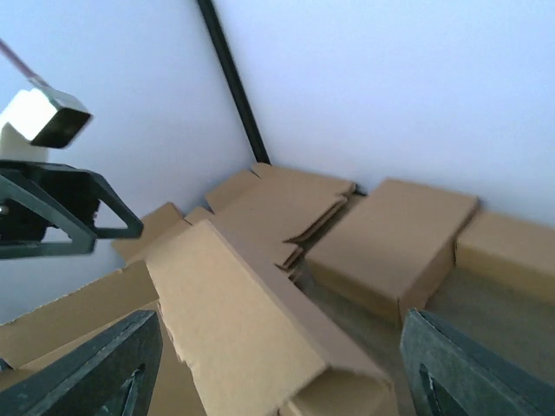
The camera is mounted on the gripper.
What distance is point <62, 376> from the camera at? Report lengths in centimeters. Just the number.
6.0
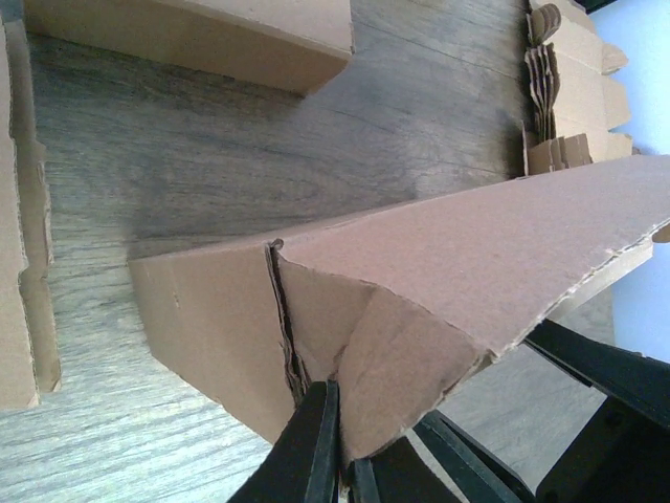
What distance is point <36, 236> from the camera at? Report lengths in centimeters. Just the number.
18.4
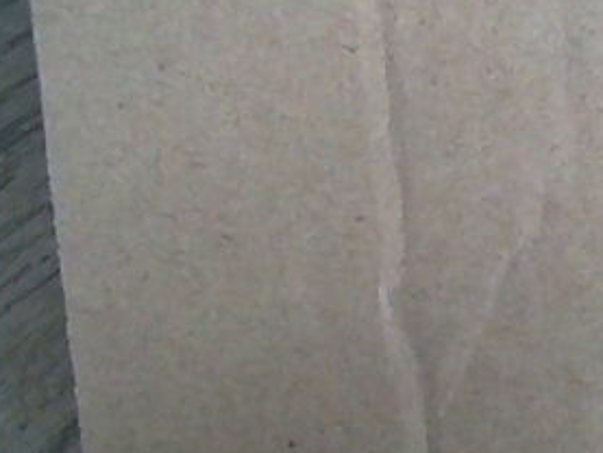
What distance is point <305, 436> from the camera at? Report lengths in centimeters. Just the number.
7.1
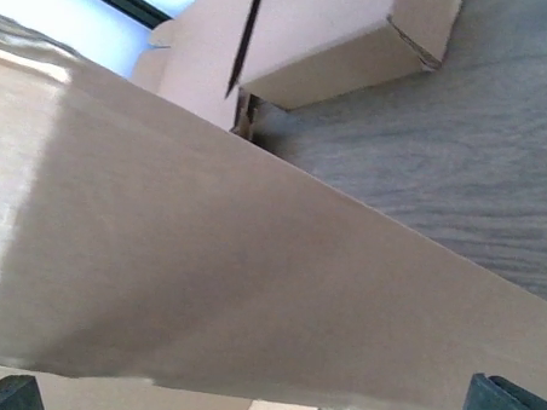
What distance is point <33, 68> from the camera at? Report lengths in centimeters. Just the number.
8.3
